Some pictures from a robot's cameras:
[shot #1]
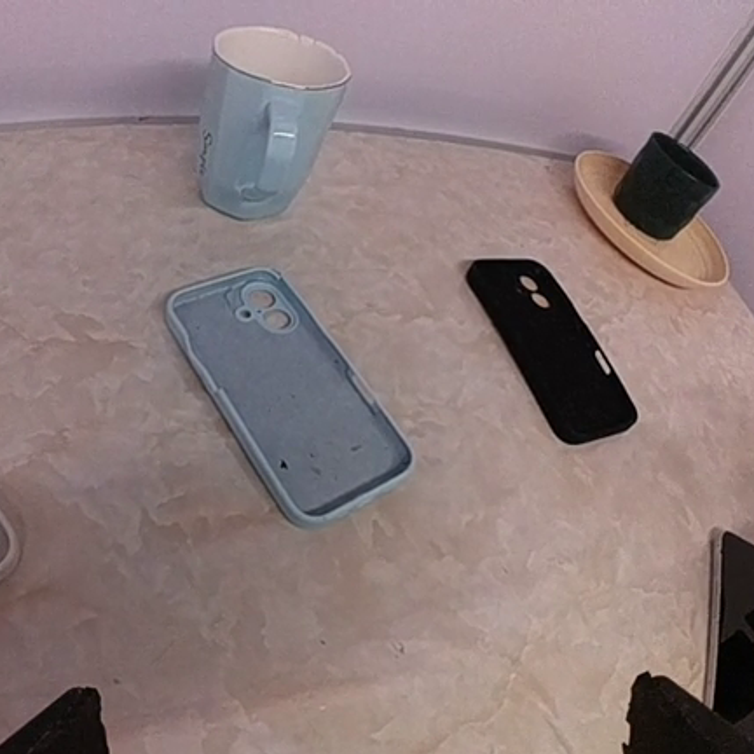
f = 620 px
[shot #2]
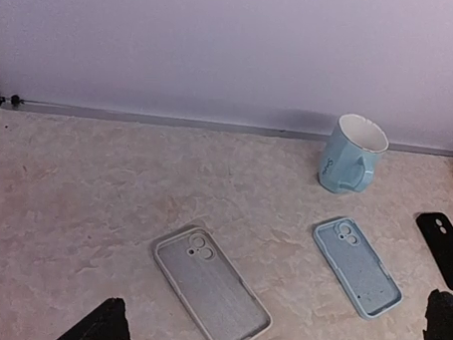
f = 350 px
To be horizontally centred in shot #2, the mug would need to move left.
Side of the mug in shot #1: left.
